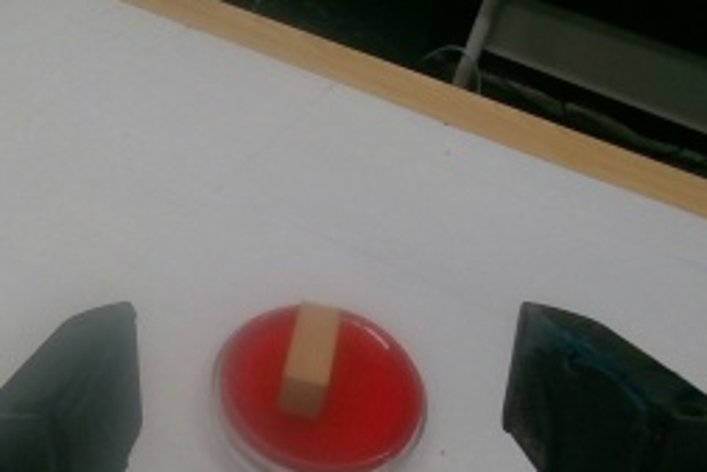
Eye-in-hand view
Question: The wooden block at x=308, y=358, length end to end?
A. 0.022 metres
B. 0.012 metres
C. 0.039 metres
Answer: C

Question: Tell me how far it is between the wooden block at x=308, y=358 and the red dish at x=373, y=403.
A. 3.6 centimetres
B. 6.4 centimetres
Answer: A

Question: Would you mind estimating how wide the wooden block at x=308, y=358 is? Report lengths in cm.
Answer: 1.6 centimetres.

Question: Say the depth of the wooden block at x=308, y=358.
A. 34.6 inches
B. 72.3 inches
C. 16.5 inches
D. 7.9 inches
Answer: D

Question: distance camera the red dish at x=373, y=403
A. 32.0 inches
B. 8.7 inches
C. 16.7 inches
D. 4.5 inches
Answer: B

